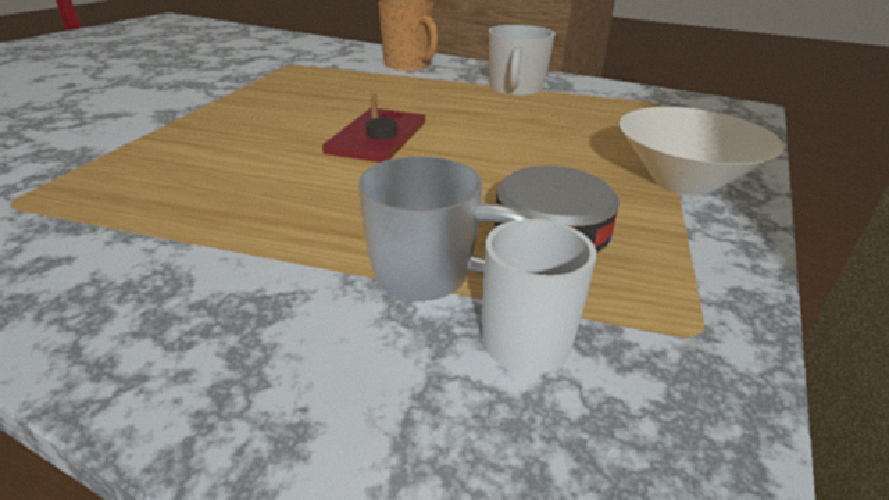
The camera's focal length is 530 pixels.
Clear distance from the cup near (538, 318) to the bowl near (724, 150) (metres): 0.171
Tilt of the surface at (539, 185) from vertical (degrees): 90
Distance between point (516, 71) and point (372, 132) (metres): 0.205
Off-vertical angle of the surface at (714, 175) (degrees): 40
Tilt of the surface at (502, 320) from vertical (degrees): 2
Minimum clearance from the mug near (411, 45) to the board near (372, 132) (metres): 0.178
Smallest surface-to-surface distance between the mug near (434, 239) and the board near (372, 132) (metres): 0.138
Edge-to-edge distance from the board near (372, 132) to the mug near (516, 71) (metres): 0.120
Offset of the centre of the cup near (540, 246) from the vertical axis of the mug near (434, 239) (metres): 0.087
